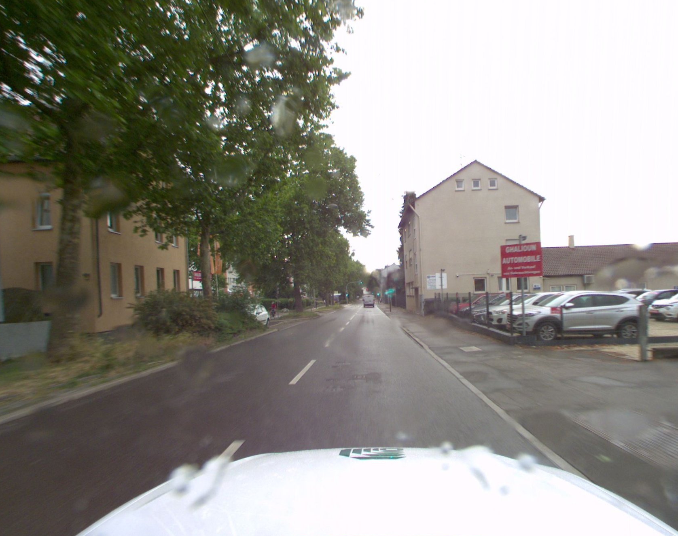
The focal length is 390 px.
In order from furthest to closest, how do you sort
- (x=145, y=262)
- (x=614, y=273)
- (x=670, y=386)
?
(x=614, y=273)
(x=145, y=262)
(x=670, y=386)

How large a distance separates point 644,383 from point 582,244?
37988 mm

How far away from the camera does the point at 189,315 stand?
12.9 metres

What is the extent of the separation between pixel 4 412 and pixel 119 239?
50.1ft

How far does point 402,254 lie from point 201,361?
127 feet

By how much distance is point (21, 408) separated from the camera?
5920 mm

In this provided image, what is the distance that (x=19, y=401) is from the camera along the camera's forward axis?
20.9ft

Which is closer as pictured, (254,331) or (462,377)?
(462,377)

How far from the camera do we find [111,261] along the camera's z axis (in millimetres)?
18770

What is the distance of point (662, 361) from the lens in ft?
26.2

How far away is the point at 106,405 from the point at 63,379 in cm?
176

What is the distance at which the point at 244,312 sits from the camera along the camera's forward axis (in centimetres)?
1818

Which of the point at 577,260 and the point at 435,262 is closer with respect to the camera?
the point at 435,262

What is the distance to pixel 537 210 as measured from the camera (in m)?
32.3

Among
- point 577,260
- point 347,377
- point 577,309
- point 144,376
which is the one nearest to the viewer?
point 347,377

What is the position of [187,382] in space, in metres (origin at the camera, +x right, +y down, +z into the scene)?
(-2.95, 2.24, 7.79)

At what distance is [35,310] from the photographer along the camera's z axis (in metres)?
15.0

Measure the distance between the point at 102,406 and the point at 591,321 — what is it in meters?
13.1

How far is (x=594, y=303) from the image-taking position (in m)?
12.1

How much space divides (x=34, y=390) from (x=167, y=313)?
20.0ft

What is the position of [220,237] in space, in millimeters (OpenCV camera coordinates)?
(-5417, -1352, 18818)

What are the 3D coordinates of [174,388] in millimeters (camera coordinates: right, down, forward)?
(-2970, 2175, 7214)
